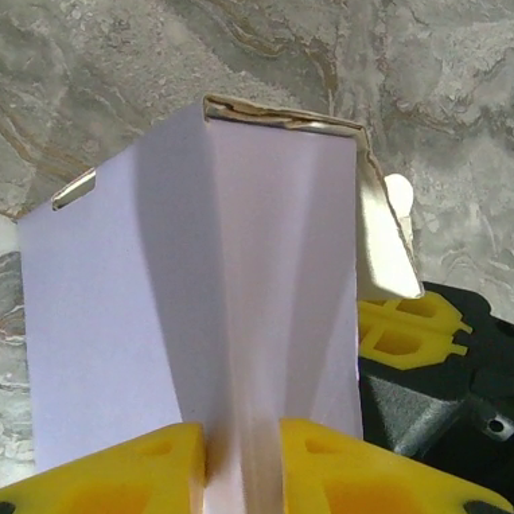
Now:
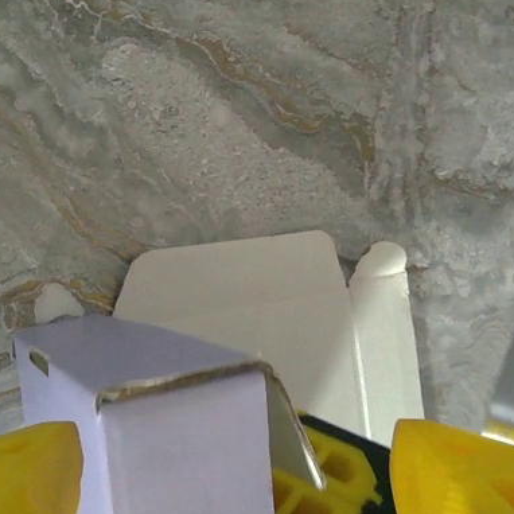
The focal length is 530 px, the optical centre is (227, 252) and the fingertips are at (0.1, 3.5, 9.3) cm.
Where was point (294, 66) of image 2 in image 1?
out of view
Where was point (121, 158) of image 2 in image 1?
[68, 74]
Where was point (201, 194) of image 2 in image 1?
[160, 118]
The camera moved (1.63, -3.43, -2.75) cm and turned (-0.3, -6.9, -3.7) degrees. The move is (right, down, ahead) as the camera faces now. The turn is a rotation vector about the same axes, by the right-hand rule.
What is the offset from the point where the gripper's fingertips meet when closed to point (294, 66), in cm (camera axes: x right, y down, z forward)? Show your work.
Same point in image 1: out of view, so can't triangulate
Estimated depth: about 30.0 cm
Right of the camera = (x - centre x) * depth / focal length = (294 - 227) * 30.0 / 530 = 3.8 cm
Down from the camera = (y - centre y) * depth / focal length = (66 - 252) * 30.0 / 530 = -10.5 cm
Offset = (right, down, depth) - fingertips = (3.8, -10.5, 30.0) - (0.1, 3.5, 9.3) = (3.7, -14.0, 20.7) cm
If I closed now, would that point be between the fingertips? no
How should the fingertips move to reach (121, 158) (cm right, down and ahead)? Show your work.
Same point in image 1: (68, 74)
Lens distortion: small
With the camera's turn undone = (68, 74) rotated by (0.3, 6.9, 3.7) degrees = (147, 68)
Disparity in y = 68 - 158 = -90 px
Pixels from centre = 68 - 252 = -184 px
Depth = (focal length * move down - pixels from centre * move ahead) / disparity = (530 * (-3.43) - (-184) * (-2.75)) / (-90) = (-1817.9 - 506) / (-90) = -2323.9 / (-90) = 25.8 cm
Right of the camera = (x - centre x) * depth / focal length = (121 - 227) * 25.8 / 530 = -5.2 cm
Down from the camera = (y - centre y) * depth / focal length = (158 - 252) * 25.8 / 530 = -4.6 cm
Offset = (right, down, depth) - fingertips = (-5.2, -4.6, 25.8) - (0.1, 3.5, 9.3) = (-5.3, -8.1, 16.5) cm
If I closed now, would that point be between the fingertips? no
